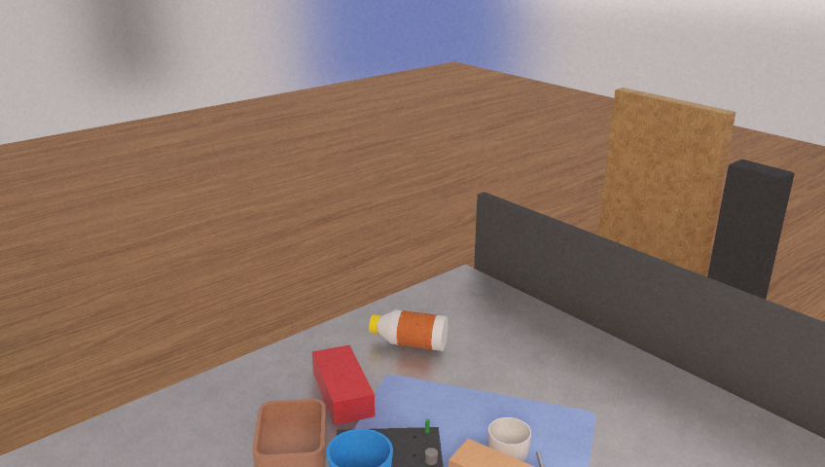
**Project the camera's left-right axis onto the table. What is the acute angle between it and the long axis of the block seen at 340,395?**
71 degrees

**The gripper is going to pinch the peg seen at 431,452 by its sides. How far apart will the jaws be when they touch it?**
1.6cm

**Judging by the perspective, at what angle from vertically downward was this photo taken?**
66 degrees

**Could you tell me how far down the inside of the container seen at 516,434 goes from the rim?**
3.6cm

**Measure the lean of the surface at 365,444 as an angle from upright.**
5 degrees

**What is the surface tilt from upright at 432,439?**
90 degrees

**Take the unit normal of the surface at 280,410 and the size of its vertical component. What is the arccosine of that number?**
90 degrees

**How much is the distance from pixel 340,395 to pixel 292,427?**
7.7cm

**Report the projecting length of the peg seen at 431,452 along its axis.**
1.3cm

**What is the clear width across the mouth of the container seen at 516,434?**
5.1cm

